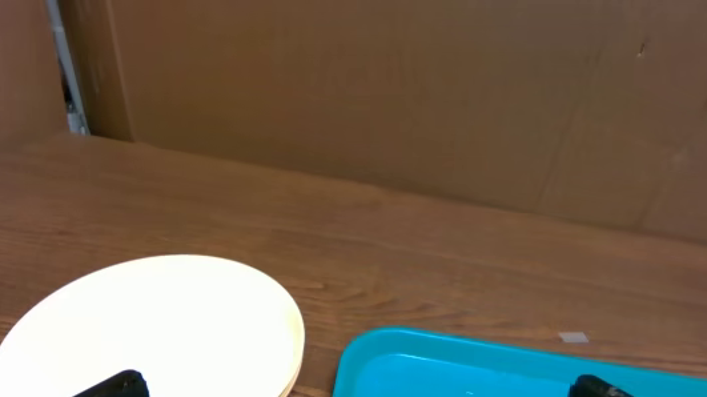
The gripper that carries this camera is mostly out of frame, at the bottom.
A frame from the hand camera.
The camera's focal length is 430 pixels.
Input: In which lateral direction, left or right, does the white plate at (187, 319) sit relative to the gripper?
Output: left
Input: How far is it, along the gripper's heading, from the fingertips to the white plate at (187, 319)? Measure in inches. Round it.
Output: 8 in
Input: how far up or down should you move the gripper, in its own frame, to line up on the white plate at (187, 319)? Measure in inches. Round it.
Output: 5 in down
